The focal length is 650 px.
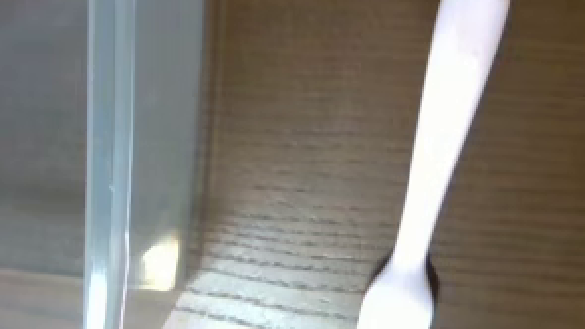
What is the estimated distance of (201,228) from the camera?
0.239m

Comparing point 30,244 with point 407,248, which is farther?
point 30,244

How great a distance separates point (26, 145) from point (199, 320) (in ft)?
0.294

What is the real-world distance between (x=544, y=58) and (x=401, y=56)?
48 millimetres

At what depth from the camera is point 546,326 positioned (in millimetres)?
225

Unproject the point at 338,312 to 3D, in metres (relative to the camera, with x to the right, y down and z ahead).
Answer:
(0.018, 0.055, 0.237)

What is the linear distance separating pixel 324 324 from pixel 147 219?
76 mm

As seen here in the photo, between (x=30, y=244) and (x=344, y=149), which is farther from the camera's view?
(x=30, y=244)

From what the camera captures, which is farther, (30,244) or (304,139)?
(30,244)

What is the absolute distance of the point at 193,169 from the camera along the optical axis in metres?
0.235

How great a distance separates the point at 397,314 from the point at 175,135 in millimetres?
101

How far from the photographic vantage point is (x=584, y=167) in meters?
0.212

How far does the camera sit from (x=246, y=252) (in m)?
0.238

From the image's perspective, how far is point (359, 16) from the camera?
215mm

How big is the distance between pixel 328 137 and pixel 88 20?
0.092 metres

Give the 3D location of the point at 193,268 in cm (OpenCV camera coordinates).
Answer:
(-3.6, 3.9, 24.3)

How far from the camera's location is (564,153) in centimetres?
21.2

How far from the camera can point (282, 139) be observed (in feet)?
0.747

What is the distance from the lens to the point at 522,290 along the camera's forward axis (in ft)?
0.736

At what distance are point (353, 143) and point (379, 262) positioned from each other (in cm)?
4.4

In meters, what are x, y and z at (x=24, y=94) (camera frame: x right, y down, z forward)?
(-0.094, -0.025, 0.239)
